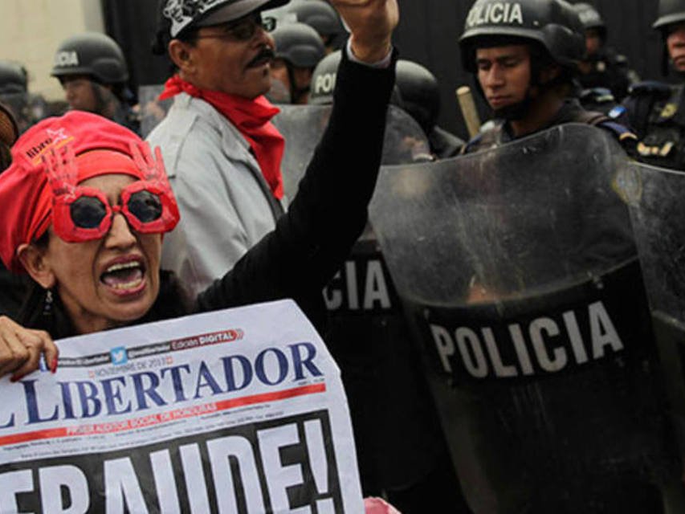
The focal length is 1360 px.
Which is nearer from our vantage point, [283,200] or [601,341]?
[601,341]

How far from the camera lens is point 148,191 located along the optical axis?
2.28m

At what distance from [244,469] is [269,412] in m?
0.10

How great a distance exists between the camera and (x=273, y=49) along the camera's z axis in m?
3.80

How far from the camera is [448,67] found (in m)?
12.1

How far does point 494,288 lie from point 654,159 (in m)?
2.57

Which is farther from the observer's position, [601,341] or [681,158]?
[681,158]

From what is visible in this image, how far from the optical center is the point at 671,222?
10.1 ft

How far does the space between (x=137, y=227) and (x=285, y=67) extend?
213 inches

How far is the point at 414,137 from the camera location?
4639 mm

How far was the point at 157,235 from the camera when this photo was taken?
7.59ft

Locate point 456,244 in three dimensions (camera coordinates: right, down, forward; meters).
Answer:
(0.31, -0.03, 3.73)

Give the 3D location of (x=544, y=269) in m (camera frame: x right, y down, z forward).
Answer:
(0.53, 0.03, 3.59)

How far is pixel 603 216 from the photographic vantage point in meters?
3.53

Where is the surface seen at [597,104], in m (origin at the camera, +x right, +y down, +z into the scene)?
(1.39, -0.83, 7.42)

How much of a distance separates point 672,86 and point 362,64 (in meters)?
4.56

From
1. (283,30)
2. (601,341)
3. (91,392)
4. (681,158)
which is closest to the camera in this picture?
(91,392)

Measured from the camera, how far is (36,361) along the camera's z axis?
2.05 metres

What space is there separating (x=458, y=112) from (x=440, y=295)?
839cm

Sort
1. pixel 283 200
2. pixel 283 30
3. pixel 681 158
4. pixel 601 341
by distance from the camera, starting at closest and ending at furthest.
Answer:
pixel 601 341, pixel 283 200, pixel 681 158, pixel 283 30

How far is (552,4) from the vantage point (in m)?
4.83

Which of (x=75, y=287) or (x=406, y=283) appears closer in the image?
(x=75, y=287)

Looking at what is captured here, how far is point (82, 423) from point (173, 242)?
130 cm
